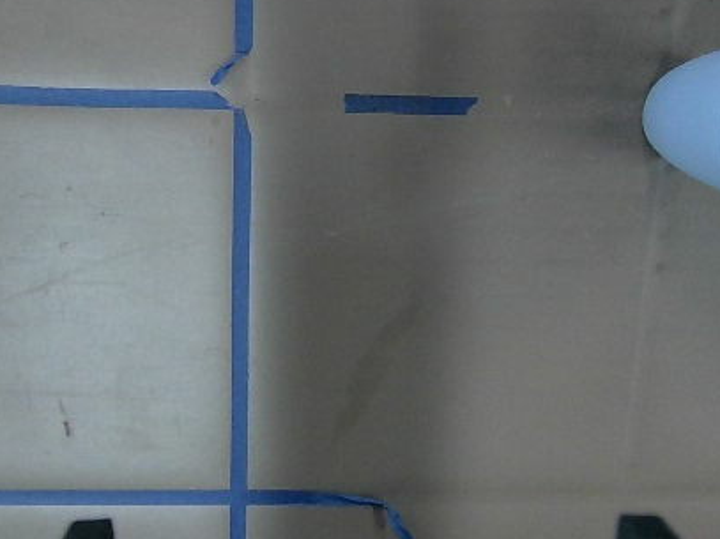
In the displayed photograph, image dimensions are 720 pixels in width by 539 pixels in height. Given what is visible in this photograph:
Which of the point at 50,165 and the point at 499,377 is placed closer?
the point at 50,165

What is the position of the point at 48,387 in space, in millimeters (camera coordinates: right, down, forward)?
(-182, 69, 473)

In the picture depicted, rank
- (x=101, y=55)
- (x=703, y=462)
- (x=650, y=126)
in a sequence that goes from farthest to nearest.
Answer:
(x=703, y=462), (x=650, y=126), (x=101, y=55)

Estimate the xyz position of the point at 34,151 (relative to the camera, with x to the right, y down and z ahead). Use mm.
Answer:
(-179, -65, 438)

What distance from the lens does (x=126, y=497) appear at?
495 millimetres

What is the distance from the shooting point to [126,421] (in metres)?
0.483

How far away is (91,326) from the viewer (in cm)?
46.6

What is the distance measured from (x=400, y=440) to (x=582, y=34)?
10.17 inches

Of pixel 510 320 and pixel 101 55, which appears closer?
pixel 101 55

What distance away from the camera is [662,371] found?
20.07 inches

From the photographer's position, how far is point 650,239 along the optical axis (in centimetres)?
48.8

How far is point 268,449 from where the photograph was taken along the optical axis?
0.497 metres

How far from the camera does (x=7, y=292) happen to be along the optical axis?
456 millimetres

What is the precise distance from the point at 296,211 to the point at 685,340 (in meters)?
0.247

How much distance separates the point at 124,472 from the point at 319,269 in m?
0.171

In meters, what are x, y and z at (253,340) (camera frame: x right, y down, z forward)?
(-0.062, 0.041, 0.479)

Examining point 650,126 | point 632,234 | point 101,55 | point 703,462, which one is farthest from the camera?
point 703,462

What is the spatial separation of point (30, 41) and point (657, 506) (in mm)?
464

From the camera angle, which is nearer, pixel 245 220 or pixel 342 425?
pixel 245 220

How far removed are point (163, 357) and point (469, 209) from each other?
0.647 feet

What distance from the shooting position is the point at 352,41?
44.1 centimetres

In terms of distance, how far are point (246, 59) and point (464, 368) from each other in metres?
0.221

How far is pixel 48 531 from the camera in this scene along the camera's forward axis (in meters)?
0.496
